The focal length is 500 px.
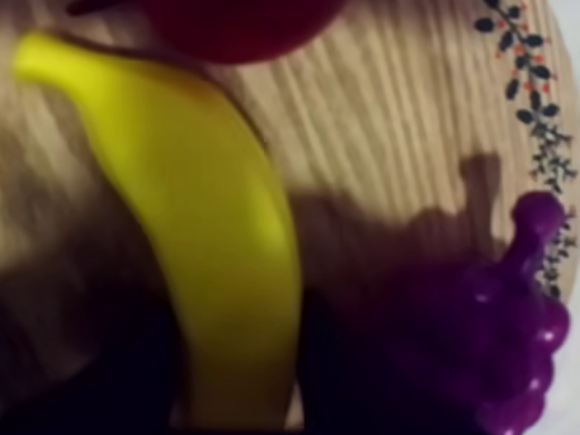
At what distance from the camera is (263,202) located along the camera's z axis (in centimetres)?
10.8

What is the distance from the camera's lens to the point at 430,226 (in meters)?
0.152

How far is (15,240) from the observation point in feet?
0.381

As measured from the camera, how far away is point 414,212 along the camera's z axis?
5.85 inches

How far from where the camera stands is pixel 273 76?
12.6cm

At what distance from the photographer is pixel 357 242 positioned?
146 mm

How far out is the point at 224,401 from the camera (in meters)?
0.118

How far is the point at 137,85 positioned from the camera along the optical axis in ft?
0.334

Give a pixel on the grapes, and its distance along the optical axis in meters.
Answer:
(515, 324), 0.114 meters

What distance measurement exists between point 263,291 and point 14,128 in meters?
0.074

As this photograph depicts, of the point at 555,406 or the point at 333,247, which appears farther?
the point at 555,406

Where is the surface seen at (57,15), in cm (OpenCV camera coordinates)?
(-5.6, -5.0, 10.4)

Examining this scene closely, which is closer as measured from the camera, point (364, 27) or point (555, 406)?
point (364, 27)

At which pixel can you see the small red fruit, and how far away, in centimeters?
(236, 13), 9.4 centimeters

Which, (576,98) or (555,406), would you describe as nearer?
(576,98)

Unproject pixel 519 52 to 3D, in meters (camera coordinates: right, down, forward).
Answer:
(0.073, -0.052, 0.137)

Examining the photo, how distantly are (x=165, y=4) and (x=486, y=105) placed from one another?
9.9cm

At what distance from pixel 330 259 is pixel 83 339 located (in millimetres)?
76

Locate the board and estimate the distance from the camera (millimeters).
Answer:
[428, 105], 139 millimeters

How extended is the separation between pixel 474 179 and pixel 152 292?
0.103 m
